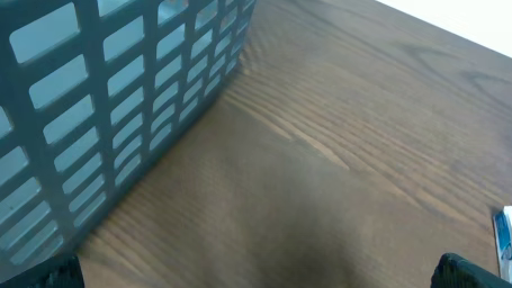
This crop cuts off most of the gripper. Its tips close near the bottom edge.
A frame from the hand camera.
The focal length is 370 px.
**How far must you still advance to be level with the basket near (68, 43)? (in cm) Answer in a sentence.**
Projected onto the approach axis, the distance from the fingertips to the basket near (68, 43) comes to 6.4 cm.

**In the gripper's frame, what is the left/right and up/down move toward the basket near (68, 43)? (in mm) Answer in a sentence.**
The sideways and vertical offset from the gripper's axis to the basket near (68, 43) is 67 mm to the left and 47 mm up.

